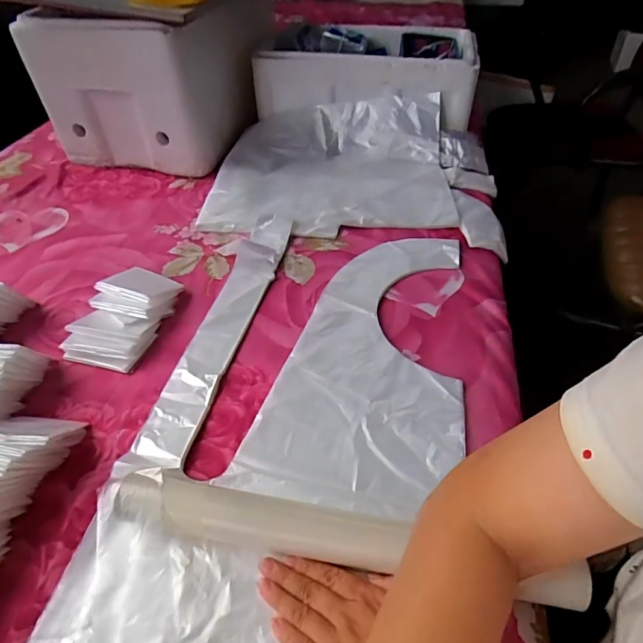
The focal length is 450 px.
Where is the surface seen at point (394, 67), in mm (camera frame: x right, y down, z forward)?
(124, -429, 765)

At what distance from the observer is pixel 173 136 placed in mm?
744

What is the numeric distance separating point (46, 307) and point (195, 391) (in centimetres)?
25.2

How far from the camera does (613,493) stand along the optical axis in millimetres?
216

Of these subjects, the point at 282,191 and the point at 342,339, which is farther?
the point at 282,191

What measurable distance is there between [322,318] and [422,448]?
0.642ft

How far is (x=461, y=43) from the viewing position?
932 millimetres

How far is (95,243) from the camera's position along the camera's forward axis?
2.151 feet

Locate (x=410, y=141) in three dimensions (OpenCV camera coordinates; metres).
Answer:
(0.157, -0.318, 0.798)

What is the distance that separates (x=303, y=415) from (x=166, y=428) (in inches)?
5.31

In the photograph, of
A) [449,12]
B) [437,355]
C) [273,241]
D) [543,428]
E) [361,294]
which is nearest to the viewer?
[543,428]

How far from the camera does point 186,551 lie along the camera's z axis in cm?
36.7

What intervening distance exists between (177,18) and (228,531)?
25.34 inches

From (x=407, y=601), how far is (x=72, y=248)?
628 mm

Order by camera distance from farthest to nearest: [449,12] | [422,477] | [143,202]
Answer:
1. [449,12]
2. [143,202]
3. [422,477]

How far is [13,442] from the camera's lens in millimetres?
386

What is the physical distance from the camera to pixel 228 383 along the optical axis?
0.487 meters

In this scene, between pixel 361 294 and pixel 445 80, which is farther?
pixel 445 80

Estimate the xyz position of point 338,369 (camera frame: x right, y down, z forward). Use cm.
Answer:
(1.8, 5.3, 49.5)

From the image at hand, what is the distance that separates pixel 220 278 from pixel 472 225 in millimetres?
378

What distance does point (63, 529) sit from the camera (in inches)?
14.92

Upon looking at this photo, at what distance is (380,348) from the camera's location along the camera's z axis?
512 millimetres

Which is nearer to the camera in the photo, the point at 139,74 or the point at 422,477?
the point at 422,477
